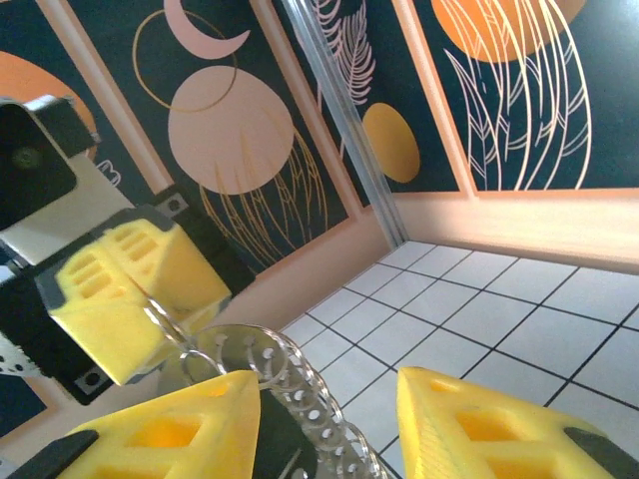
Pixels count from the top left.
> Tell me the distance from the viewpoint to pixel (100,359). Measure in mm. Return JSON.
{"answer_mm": 128}
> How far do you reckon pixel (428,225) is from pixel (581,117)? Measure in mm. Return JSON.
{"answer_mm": 410}
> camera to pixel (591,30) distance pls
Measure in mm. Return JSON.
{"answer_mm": 436}
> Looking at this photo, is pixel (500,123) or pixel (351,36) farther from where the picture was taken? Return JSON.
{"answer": "pixel (351,36)"}
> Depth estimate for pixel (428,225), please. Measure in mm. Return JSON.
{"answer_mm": 876}
